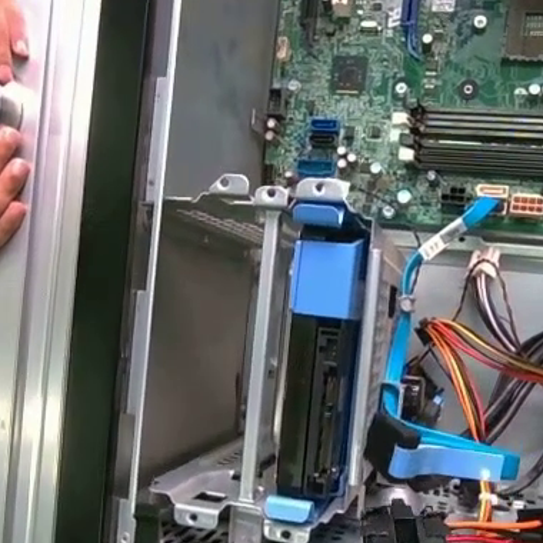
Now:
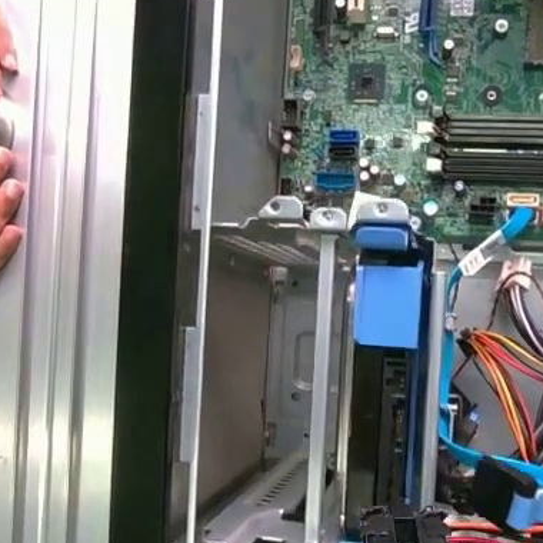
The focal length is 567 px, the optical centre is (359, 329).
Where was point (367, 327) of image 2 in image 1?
[302, 297]
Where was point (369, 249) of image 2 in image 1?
[308, 225]
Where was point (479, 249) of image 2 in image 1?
[439, 235]
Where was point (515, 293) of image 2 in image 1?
[481, 281]
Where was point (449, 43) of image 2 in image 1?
[427, 38]
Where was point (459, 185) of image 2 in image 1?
[431, 174]
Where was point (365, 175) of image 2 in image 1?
[342, 162]
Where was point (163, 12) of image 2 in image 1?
[126, 0]
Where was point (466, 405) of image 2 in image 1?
[430, 388]
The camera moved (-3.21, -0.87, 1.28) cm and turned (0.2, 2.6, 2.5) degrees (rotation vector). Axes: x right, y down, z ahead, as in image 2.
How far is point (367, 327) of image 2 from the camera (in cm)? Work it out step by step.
Match in image 1: (302, 297)
Lens distortion: small
Corrected for the turn = (302, 297) rotated by (-0.2, -2.6, -2.5) degrees = (275, 302)
Disparity in x = 275 − 367 = -92 px
Pixels from centre = 275 − 359 = -84 px
Depth = (focal length × move right − pixels from centre × move ahead) / disparity = (567 × (-3.21) − (-84) × 1.28) / (-92) = (-1820.07 − (-107.52)) / (-92) = -1712.55 / (-92) = 18.6 cm
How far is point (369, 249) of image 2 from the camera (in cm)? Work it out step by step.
Match in image 1: (308, 225)
Lens distortion: small
Corrected for the turn = (308, 225) rotated by (-0.2, -2.6, -2.5) degrees = (278, 229)
Disparity in x = 278 − 369 = -91 px
Pixels from centre = 278 − 359 = -81 px
Depth = (focal length × move right − pixels from centre × move ahead) / disparity = (567 × (-3.21) − (-81) × 1.28) / (-91) = (-1820.07 − (-103.68)) / (-91) = -1716.39 / (-91) = 18.9 cm
